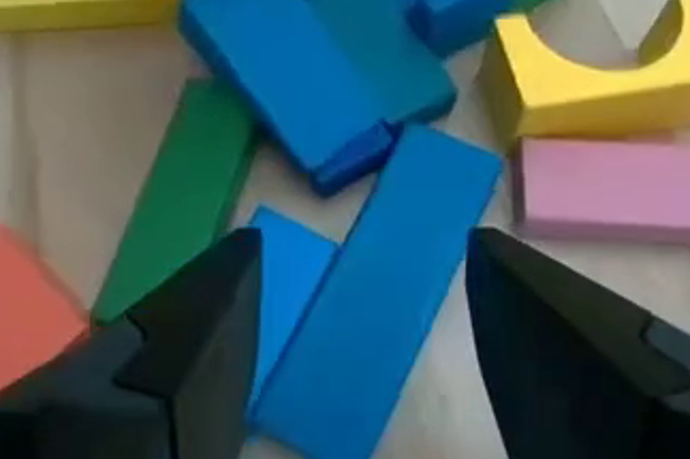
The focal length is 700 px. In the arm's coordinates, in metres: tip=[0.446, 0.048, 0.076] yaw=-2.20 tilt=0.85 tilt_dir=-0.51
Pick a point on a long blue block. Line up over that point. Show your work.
Long blue block: at (374, 289)
Where the gripper would land: (384, 344)
Offset right in the picture ≈ -0.001 m
Offset up in the picture ≈ 0.014 m
Picture right, in the arm's axes = (cos(yaw), sin(yaw)) = (cos(-2.20), sin(-2.20)) = (-0.589, -0.808)
Picture up, in the arm's axes = (-sin(yaw), cos(yaw)) = (0.808, -0.589)
Move = offset right × picture right + offset up × picture up = -0.001 × (-0.589, -0.808) + 0.014 × (0.808, -0.589) = (0.012, -0.007) m
New position = tip + move = (0.446, 0.048) + (0.012, -0.007) = (0.458, 0.041) m
Length of the move = √(0.012² + (-0.007)²) = 0.014 m
Lined up already (within 0.02 m)? 0.014 < 0.02, so yes
